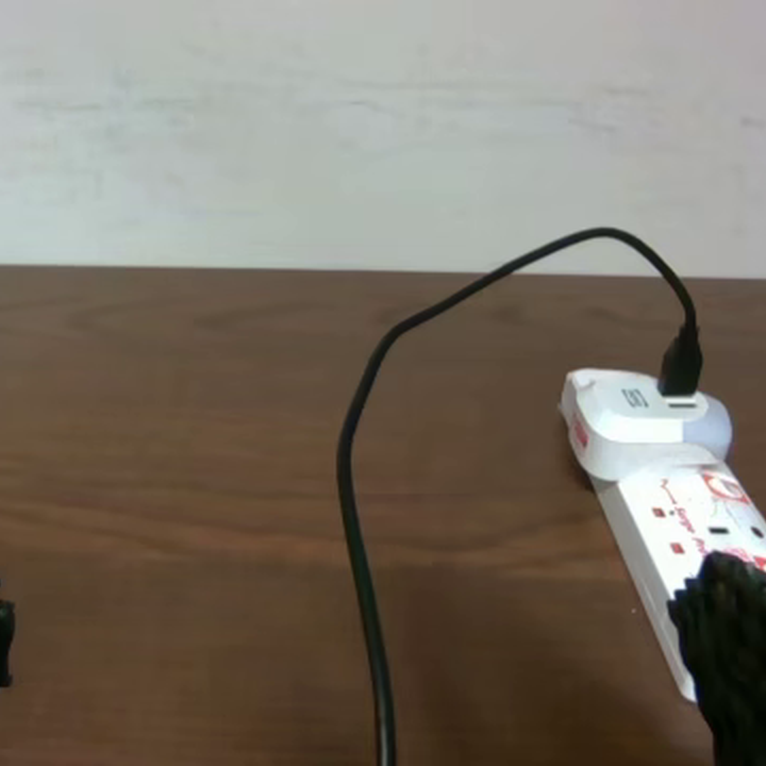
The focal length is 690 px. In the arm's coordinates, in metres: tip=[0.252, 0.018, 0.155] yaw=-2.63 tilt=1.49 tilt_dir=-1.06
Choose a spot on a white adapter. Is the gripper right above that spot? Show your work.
White adapter: at (650, 437)
Spot straight below the gripper: below the image
Error right in the image ~ 0.152 m
Error up in the image ~ 0.210 m
Image right, in the arm's axes = (cos(yaw), sin(yaw)) = (cos(-2.63), sin(-2.63)) = (-0.872, -0.490)
Image up, in the arm's axes = (-sin(yaw), cos(yaw)) = (0.490, -0.872)
Move = error right * image right + error up * image up = 0.152 * (-0.872, -0.490) + 0.210 * (0.490, -0.872) = (-0.030, -0.258) m
New position = tip + move = (0.252, 0.018) + (-0.030, -0.258) = (0.222, -0.240) m
Length of the move = sqrt((-0.030)**2 + (-0.258)**2) = 0.260 m
Lined up (within 0.02 m)? 0.260 >= 0.02, so no
